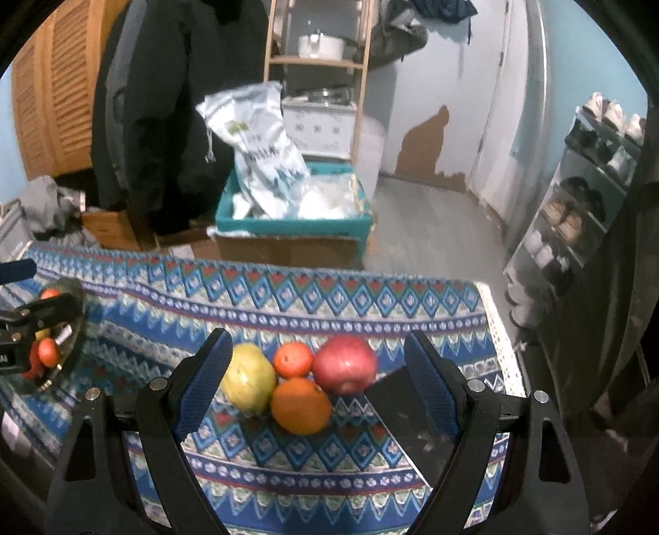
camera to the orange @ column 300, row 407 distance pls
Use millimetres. 216 millimetres
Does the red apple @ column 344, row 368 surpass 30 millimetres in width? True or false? True
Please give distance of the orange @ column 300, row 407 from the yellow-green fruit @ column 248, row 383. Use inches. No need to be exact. 2 inches
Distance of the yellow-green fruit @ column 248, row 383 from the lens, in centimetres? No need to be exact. 22 centimetres
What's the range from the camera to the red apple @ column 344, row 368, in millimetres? 239 millimetres
